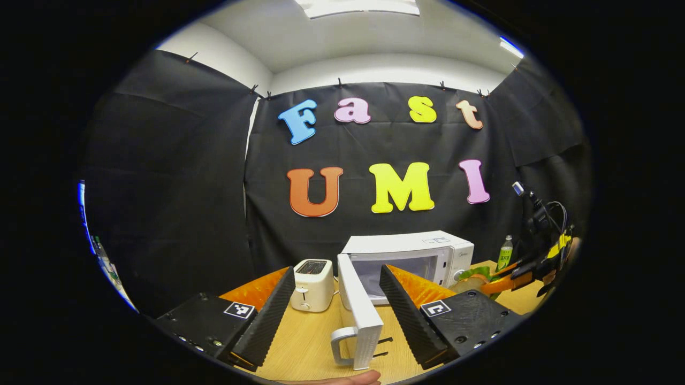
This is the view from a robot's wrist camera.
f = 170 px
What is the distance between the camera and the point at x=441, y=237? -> I'd estimate 19.9 inches.
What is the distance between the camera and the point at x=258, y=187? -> I'd estimate 33.7 inches.
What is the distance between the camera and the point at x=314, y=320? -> I'd estimate 14.8 inches.
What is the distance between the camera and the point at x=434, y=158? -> I'd estimate 32.1 inches.
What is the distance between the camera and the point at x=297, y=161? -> I'd estimate 35.3 inches.
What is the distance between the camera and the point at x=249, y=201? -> I'd estimate 33.1 inches.
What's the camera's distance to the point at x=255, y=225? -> Somewhere near 32.9 inches.
